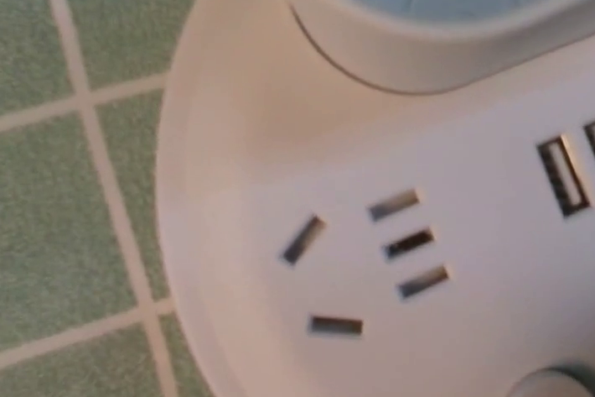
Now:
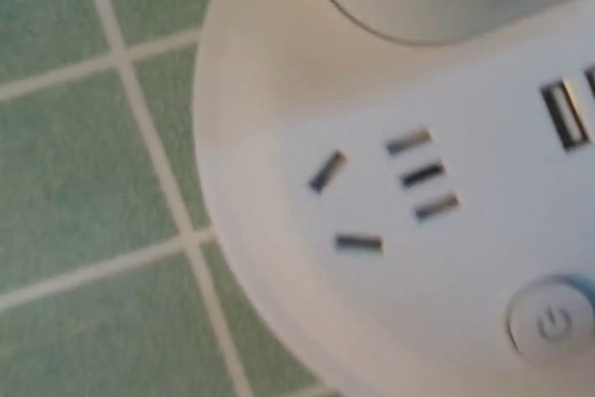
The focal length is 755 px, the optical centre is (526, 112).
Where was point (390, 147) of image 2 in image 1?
[374, 211]
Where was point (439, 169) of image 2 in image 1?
[428, 237]
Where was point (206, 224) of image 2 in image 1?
[166, 294]
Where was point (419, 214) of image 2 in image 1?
[404, 290]
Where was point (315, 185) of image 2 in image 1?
[288, 255]
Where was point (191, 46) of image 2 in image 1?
[159, 90]
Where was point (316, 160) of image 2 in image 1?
[291, 225]
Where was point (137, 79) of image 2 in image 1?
[100, 125]
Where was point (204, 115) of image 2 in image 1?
[170, 176]
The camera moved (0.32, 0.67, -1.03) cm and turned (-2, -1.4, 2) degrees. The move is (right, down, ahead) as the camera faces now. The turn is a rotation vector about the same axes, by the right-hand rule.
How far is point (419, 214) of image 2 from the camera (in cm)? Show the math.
Match in image 1: (404, 290)
Lens distortion: small
Without the rotation = (404, 290) rotated by (2, 1.4, -2) degrees = (429, 266)
Shift in y = 266 - 214 = 52 px
Pixels from centre = 266 - 112 = 154 px
Depth = (focal length * move down - pixels from centre * move ahead) / shift = (755 * 0.67 - 154 * (-1.03)) / 52 = (505.85 - (-158.62)) / 52 = 664.47 / 52 = 12.8 cm
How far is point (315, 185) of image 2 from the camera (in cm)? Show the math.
Match in image 1: (288, 255)
Lens distortion: small
Without the rotation = (288, 255) rotated by (2, 1.4, -2) degrees = (314, 235)
Shift in y = 235 - 185 = 50 px
Pixels from centre = 235 - 112 = 123 px
Depth = (focal length * move down - pixels from centre * move ahead) / shift = (755 * 0.67 - 123 * (-1.03)) / 50 = (505.85 - (-126.69)) / 50 = 632.54 / 50 = 12.7 cm
